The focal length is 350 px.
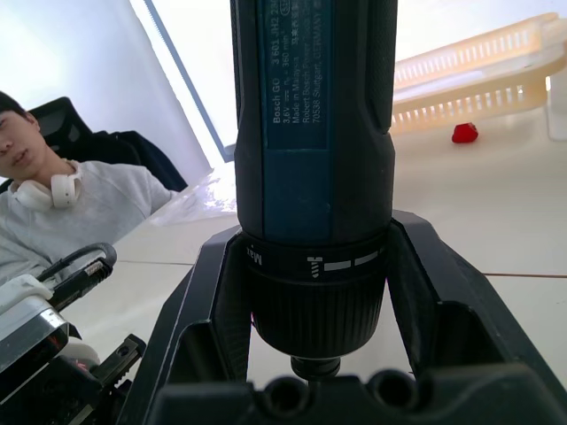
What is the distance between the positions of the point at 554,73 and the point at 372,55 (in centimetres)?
35.7

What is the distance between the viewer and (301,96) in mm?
66

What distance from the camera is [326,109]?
0.216 feet

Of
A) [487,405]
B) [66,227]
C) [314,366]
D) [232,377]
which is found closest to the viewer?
[487,405]

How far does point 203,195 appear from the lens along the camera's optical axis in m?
0.69

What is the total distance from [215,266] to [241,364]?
22 mm

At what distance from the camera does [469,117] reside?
0.37m

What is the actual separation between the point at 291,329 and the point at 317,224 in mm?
28

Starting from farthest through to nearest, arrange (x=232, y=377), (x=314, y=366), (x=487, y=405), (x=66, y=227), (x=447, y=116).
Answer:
1. (x=66, y=227)
2. (x=447, y=116)
3. (x=314, y=366)
4. (x=232, y=377)
5. (x=487, y=405)

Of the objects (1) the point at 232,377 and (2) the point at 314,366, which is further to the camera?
(2) the point at 314,366

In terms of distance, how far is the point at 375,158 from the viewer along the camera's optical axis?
0.07 metres

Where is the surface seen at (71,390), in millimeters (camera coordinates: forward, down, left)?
(162, 84, 98)

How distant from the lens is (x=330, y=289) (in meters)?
0.08

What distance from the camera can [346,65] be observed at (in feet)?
0.21

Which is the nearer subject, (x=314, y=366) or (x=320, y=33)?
(x=320, y=33)

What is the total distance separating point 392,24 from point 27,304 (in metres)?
0.18

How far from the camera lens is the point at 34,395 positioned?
15.3cm

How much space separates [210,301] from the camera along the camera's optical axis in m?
0.07

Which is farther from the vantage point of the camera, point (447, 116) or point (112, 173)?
point (112, 173)

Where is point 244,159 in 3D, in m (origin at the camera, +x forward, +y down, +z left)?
(0.074, -0.011, 0.008)

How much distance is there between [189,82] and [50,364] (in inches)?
35.88

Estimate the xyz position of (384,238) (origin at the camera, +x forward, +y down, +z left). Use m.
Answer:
(0.080, 0.006, -0.024)

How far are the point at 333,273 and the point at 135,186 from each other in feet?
3.23
